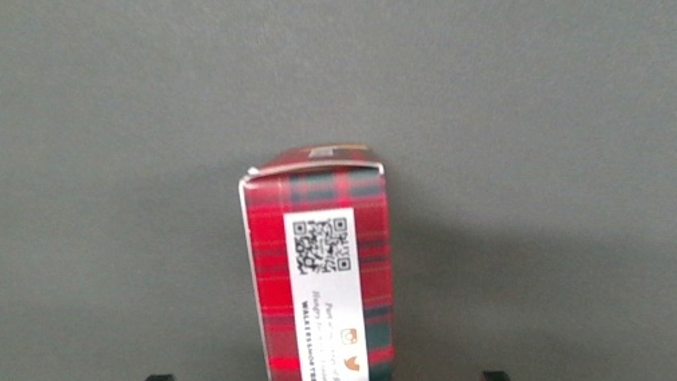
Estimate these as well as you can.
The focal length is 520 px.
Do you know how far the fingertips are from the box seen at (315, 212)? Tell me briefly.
The box seen at (315, 212) is located 54mm from the end effector's fingertips.
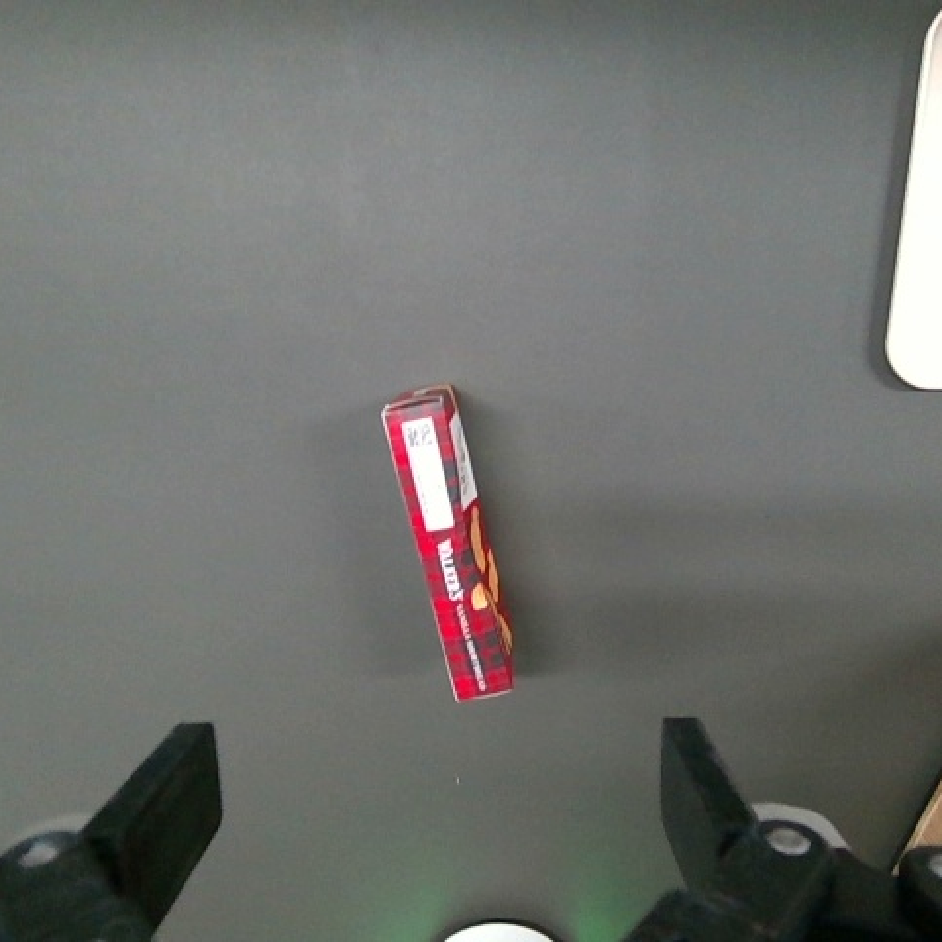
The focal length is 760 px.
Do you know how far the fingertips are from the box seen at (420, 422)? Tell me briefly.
The box seen at (420, 422) is located 346mm from the end effector's fingertips.
